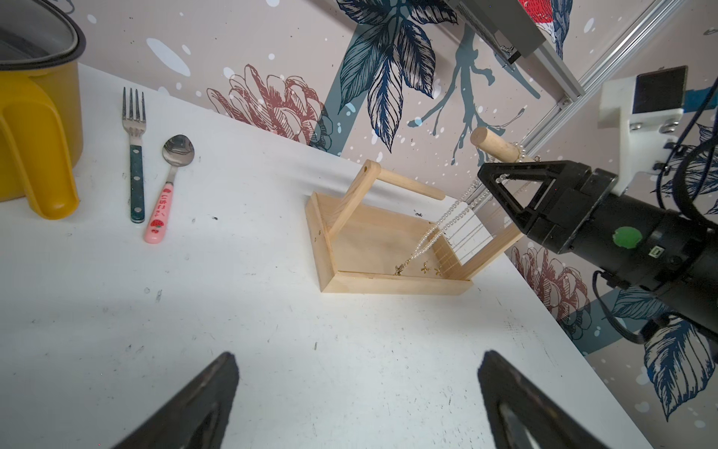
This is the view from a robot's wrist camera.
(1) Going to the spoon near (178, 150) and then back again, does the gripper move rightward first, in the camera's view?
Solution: no
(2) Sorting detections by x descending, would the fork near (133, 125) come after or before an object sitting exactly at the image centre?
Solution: after
